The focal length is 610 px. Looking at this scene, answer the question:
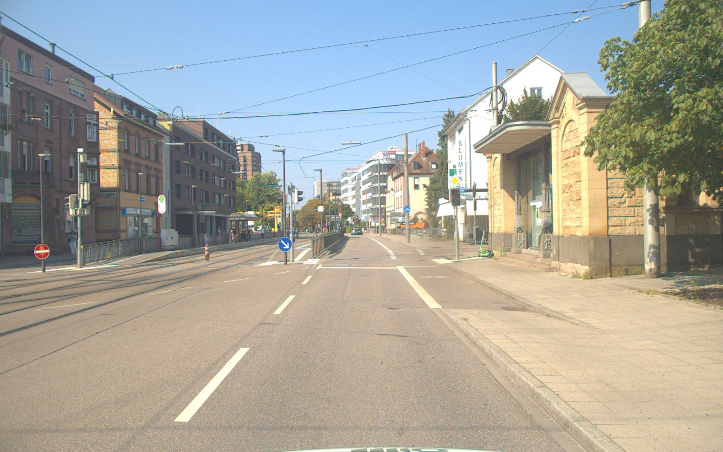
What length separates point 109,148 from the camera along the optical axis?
2333 inches

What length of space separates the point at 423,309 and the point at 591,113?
7.11m

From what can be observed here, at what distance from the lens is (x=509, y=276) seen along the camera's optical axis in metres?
18.1

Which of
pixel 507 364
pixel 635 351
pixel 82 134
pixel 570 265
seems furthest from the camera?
pixel 82 134

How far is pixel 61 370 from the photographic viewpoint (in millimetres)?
6938

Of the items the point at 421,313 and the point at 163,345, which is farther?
the point at 421,313

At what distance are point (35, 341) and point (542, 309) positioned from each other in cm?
855

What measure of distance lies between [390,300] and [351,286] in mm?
3179

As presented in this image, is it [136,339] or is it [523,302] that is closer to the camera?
[136,339]

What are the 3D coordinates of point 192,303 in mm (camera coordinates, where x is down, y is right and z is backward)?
(1679, -3807, -13224)

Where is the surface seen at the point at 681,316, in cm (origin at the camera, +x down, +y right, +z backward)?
(141, 493, -953)

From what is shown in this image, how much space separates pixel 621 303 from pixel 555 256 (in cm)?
705

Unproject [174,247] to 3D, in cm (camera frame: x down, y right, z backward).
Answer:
(168, -1350, -4267)

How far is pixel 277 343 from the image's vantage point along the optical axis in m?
8.18

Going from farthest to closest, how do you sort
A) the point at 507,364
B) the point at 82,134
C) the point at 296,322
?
1. the point at 82,134
2. the point at 296,322
3. the point at 507,364

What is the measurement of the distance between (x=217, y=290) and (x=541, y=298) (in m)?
8.19

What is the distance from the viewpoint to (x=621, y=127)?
11484mm

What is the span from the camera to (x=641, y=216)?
622 inches

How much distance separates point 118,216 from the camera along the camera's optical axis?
194ft

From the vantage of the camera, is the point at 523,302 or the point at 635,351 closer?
the point at 635,351

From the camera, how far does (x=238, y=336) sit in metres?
8.80

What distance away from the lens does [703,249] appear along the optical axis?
15.8 meters

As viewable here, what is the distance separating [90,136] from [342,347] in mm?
51781
